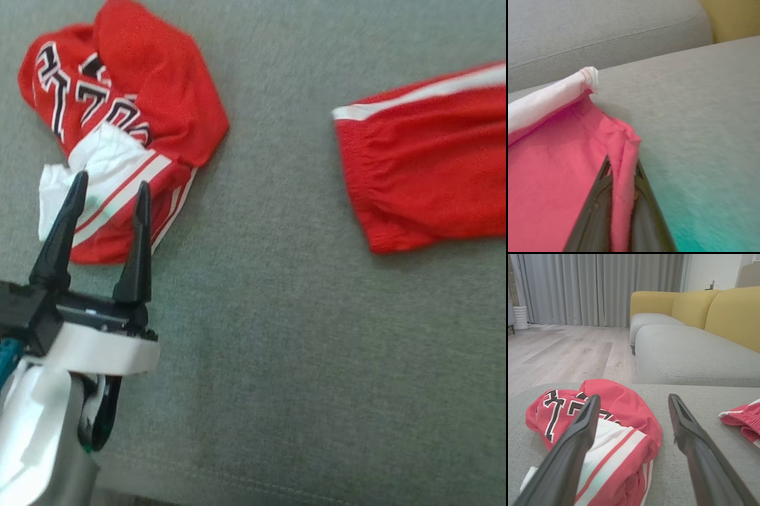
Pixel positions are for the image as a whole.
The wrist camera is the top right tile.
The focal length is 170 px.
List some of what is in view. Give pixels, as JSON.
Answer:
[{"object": "shorts", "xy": [518, 168]}]

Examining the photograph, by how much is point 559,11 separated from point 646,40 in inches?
7.12

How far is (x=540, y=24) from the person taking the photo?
32.7cm

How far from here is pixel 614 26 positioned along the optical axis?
0.31 meters

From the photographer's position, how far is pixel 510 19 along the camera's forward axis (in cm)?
35.2

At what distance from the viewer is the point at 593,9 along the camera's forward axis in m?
0.33

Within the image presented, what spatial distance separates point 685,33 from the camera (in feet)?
1.10

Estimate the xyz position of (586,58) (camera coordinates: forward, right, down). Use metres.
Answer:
(0.314, -0.085, -0.120)

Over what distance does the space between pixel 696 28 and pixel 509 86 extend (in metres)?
0.36

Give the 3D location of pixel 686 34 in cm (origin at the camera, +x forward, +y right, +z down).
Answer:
(33.6, 9.5, -16.6)

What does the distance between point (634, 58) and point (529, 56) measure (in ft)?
0.62

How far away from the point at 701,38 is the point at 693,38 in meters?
0.02

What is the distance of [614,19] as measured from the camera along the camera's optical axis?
1.043ft

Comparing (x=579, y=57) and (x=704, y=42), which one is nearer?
(x=579, y=57)

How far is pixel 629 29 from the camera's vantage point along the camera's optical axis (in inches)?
12.39

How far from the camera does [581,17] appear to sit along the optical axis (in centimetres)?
32.4
